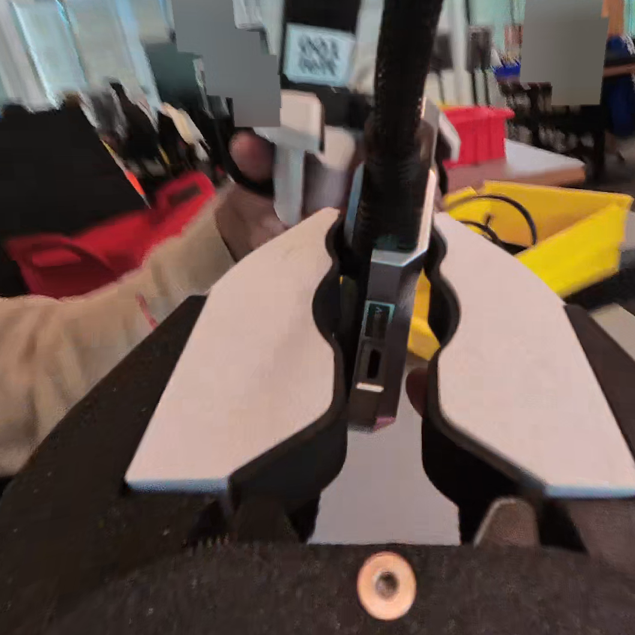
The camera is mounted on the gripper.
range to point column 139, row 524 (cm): 6.6
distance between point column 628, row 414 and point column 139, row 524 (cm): 6.8
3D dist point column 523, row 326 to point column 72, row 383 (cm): 39.7
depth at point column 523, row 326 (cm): 8.5
